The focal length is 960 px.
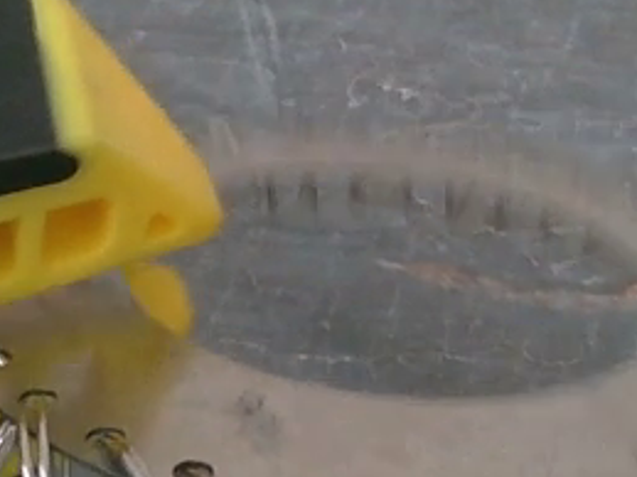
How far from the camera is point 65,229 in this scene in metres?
0.123

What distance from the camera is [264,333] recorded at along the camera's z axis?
14.03 inches

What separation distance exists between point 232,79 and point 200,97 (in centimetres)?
2.0

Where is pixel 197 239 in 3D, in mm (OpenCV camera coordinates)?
(-18, 0, 141)

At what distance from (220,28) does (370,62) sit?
10.0 cm

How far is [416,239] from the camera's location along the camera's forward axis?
382 mm

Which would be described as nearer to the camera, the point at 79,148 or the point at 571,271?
the point at 79,148

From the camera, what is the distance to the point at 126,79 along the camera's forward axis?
0.138 m

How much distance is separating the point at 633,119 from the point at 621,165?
0.112ft

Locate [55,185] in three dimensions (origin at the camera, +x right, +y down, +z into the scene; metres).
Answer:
(-0.031, -0.006, 0.114)

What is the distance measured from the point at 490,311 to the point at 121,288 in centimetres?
22.0

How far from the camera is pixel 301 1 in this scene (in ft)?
1.795

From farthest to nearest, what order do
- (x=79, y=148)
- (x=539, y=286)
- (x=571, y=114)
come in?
(x=571, y=114) → (x=539, y=286) → (x=79, y=148)

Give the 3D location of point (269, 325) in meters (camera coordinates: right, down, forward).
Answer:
(-0.018, 0.033, 0.359)

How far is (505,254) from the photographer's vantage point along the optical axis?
36.7cm

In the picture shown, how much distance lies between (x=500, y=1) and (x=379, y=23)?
0.065 meters

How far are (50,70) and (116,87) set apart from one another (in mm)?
13

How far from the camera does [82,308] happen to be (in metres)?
0.140

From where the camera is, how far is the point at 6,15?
12.8cm

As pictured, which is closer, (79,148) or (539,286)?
(79,148)

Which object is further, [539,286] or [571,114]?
[571,114]

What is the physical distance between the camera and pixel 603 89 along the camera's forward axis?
436 mm

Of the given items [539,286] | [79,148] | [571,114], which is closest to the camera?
[79,148]
